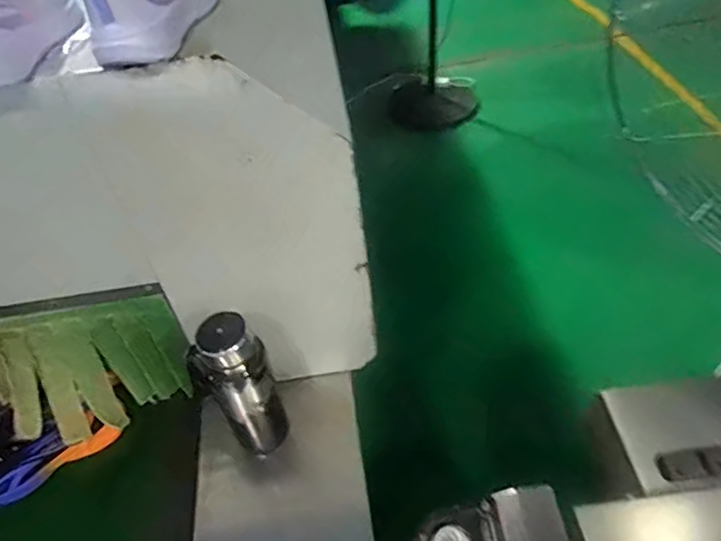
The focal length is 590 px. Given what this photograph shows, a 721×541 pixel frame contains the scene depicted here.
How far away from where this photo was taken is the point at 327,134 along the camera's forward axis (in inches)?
25.84

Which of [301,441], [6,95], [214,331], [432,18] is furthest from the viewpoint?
[432,18]

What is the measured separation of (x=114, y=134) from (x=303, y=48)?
0.843 ft

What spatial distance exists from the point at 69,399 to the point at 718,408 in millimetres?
837

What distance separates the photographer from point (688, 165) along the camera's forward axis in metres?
0.932

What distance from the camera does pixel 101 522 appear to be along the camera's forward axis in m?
0.933

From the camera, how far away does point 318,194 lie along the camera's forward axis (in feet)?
2.356

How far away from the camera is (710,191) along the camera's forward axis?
93.0cm

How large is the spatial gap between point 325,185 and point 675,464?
0.465 meters

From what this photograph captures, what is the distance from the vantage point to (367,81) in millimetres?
2676

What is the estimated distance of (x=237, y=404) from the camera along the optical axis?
0.770 m

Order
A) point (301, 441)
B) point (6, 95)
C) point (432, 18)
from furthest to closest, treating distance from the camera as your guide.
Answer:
1. point (432, 18)
2. point (301, 441)
3. point (6, 95)

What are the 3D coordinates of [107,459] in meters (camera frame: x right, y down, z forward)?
(-0.409, 0.306, 0.951)

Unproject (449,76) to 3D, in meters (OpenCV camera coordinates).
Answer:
(0.384, -0.842, 2.562)

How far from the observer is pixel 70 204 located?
704mm

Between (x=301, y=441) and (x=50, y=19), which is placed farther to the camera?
(x=301, y=441)

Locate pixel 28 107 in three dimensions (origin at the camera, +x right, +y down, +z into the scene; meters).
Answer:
(-0.335, -0.164, 0.592)

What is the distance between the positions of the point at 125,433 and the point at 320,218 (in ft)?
1.648

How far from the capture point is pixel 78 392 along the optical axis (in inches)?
34.14

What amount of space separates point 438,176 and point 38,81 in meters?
2.095

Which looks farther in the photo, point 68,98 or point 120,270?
point 120,270

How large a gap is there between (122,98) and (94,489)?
666 mm

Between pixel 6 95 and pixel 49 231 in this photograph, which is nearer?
pixel 6 95
